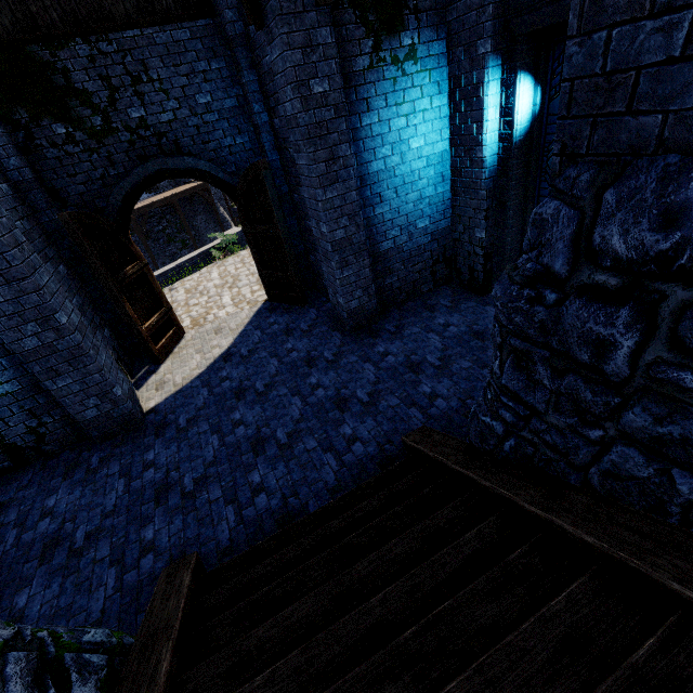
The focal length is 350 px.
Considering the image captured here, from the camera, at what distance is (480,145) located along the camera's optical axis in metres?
6.25

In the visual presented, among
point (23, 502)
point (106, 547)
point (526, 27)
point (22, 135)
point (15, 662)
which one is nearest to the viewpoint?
point (15, 662)

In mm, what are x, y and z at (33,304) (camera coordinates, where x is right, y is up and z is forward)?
(-4495, 598, 4969)

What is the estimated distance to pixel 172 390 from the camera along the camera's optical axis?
7.25m

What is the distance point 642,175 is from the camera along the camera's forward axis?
1.75 m

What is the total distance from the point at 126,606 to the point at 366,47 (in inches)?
333

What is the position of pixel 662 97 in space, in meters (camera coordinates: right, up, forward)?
(1.48, 1.17, 1.63)

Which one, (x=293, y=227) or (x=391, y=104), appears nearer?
(x=391, y=104)

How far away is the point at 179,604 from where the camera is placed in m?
2.96

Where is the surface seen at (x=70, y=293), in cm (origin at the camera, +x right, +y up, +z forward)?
(-532, 101, 669)

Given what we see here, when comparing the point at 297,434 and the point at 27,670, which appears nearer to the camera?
the point at 27,670

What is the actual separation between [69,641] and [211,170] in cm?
812

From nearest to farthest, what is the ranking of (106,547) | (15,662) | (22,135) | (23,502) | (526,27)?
(15,662), (106,547), (526,27), (23,502), (22,135)

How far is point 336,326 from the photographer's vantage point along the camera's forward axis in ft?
26.4

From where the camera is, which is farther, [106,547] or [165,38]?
[165,38]

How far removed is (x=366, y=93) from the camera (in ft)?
19.5

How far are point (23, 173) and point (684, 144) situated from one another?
9159 mm

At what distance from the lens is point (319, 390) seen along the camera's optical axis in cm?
632

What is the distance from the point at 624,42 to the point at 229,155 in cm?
808

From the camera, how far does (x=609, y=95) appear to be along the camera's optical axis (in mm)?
1808

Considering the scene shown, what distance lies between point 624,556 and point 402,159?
6.82 metres

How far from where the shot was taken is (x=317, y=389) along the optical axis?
6352 millimetres

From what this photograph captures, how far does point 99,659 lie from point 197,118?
884cm
